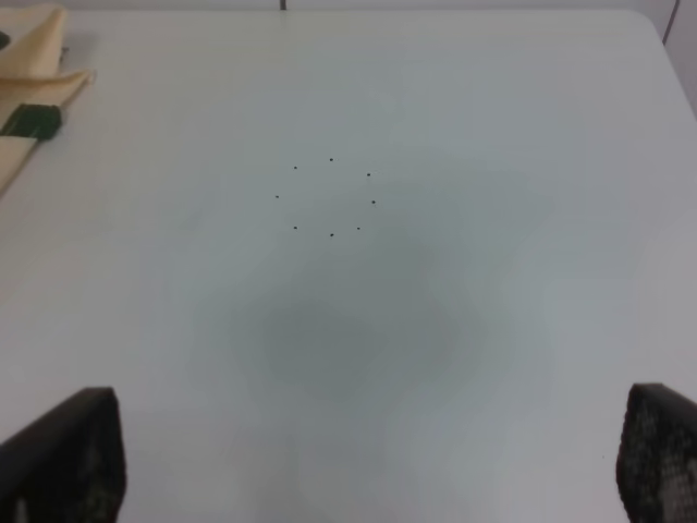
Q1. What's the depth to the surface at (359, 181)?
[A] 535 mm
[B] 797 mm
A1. [A]

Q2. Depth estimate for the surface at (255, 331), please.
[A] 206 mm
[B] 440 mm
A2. [B]

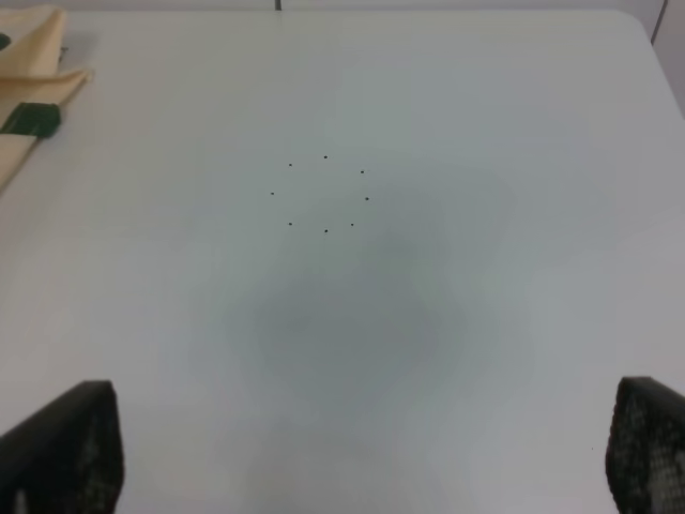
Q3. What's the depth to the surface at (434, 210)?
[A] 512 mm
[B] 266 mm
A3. [A]

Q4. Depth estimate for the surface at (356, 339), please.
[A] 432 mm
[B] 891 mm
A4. [A]

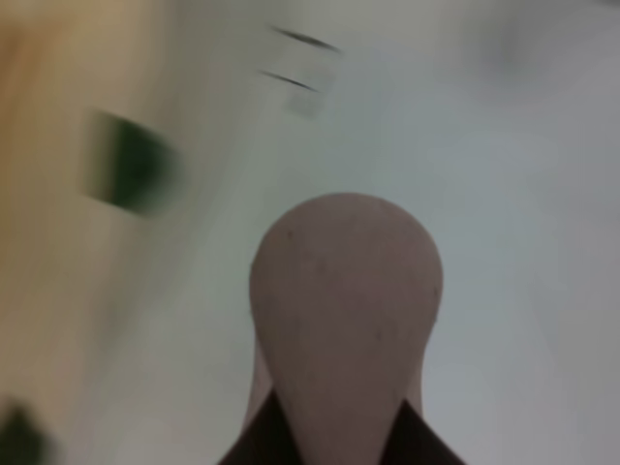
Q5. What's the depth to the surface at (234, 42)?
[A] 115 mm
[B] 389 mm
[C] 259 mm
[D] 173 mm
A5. [B]

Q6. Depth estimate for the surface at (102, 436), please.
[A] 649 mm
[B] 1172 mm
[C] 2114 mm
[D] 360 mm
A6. [D]

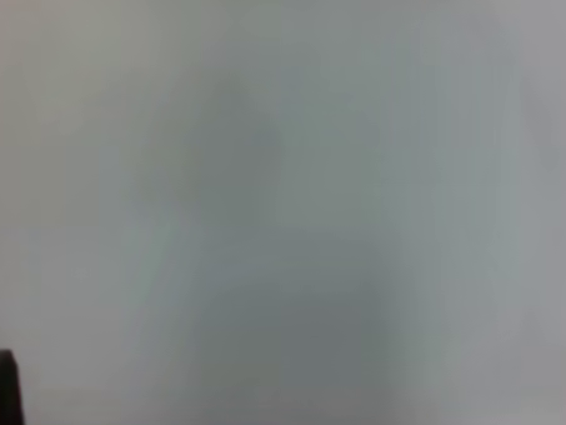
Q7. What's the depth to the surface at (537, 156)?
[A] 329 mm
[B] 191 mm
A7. [A]

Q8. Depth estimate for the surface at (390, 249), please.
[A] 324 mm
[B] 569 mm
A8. [A]

